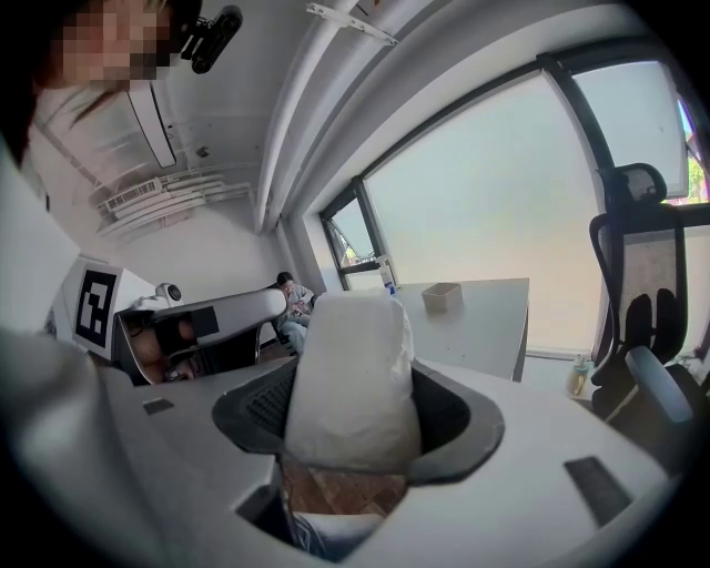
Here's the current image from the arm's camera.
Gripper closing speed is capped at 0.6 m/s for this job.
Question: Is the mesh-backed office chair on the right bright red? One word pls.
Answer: No

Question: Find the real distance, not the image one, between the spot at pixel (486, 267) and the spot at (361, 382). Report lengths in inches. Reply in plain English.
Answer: Looks like 47.7 in.

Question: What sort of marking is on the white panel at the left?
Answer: It has a black-and-white square marker, like a fiducial tag.

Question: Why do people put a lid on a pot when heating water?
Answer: The lid traps heat and steam, so the water boils sooner.

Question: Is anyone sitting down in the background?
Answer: Yes, there's a person seated near the far wall.

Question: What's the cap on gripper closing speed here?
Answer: 0.6 m/s

